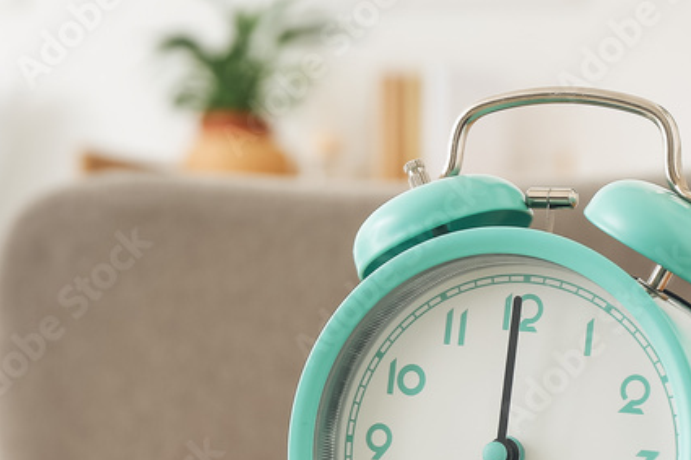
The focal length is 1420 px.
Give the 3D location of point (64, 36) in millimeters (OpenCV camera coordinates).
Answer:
(-611, -421, 3083)

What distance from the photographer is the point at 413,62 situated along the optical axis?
9.54ft

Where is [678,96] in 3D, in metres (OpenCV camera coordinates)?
(0.61, -0.24, 2.74)

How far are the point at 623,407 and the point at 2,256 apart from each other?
0.81m

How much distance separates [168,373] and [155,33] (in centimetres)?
192

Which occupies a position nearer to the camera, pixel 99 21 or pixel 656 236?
pixel 656 236

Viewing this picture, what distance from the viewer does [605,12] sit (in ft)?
9.20

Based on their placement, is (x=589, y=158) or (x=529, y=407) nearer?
(x=529, y=407)

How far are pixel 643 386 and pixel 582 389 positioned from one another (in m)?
0.02

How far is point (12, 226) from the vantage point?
1241 mm

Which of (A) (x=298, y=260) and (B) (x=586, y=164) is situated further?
(B) (x=586, y=164)

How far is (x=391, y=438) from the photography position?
55 cm

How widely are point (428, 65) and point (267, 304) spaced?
1.74 meters

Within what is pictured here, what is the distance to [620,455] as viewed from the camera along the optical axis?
0.53m

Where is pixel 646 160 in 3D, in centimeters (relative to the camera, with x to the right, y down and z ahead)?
(55, -13, 271)

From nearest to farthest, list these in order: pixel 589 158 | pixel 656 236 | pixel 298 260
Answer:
1. pixel 656 236
2. pixel 298 260
3. pixel 589 158

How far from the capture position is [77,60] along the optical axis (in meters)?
3.08

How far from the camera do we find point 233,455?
1211 mm

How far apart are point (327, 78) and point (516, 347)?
242 cm

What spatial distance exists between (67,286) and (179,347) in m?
0.11

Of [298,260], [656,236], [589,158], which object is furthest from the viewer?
[589,158]

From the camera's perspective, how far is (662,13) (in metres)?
2.77

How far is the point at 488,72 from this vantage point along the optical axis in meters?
2.80
